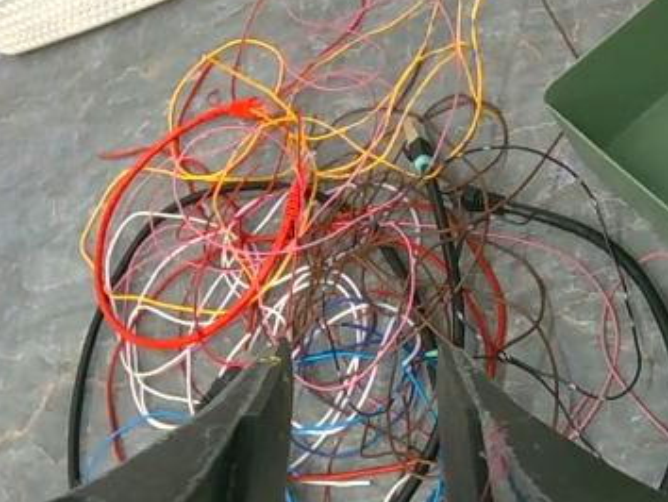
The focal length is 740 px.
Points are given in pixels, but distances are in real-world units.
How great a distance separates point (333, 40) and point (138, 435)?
291mm

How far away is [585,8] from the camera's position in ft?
1.333

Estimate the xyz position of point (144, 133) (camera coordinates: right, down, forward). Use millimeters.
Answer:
(-148, -93, 589)

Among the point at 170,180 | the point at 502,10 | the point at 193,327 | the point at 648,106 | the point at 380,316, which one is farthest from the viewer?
the point at 170,180

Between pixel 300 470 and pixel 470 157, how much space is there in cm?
19.4

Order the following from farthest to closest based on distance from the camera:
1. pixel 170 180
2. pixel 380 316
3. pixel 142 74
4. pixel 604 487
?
pixel 142 74
pixel 170 180
pixel 380 316
pixel 604 487

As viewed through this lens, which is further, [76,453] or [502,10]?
[76,453]

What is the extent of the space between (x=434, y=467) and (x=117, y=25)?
1.689 ft

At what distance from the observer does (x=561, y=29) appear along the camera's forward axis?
0.403m

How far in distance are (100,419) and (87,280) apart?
0.114 m

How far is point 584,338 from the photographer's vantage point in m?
0.336

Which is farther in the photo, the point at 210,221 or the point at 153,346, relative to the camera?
the point at 210,221

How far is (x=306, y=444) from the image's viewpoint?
39.4 cm

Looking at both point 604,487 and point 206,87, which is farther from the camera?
point 206,87

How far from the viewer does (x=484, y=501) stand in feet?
0.297

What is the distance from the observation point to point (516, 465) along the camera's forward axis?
0.280 feet

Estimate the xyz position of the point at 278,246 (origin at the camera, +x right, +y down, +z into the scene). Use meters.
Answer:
(-0.032, -0.003, 0.436)

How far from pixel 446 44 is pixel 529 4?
0.054 meters

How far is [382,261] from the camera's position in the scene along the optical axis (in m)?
0.414

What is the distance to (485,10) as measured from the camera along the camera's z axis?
1.464ft

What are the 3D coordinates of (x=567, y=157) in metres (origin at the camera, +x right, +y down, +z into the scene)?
(0.121, -0.048, 0.377)

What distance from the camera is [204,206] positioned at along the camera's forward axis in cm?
51.6

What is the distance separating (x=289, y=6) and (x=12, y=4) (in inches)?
10.35
